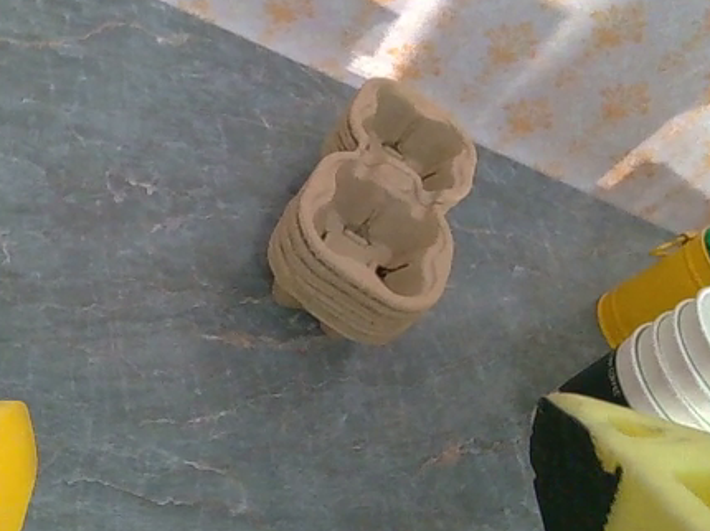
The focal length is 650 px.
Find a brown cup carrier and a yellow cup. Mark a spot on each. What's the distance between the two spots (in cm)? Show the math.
Brown cup carrier: at (339, 223), depth ≈ 45.6 cm
Yellow cup: at (684, 267), depth ≈ 52.7 cm
Difference in the image plane ≈ 29.3 cm
Depth difference = 52.7 − 45.6 = 7.1 cm
Total distance = √(difference in the image plane² + depth difference²) = √(29.3² + 7.1²) = 30.1 cm
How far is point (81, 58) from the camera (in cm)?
51.2
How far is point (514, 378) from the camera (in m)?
0.503
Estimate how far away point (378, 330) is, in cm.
39.8
